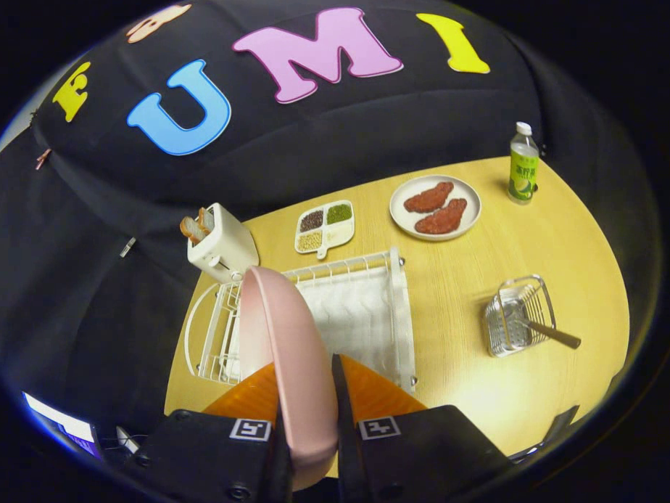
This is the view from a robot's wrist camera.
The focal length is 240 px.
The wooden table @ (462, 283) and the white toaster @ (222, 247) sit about 48.9 cm from each other.
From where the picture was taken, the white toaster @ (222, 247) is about 48.7 cm away.
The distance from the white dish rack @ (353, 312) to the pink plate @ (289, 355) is 32.5 cm.
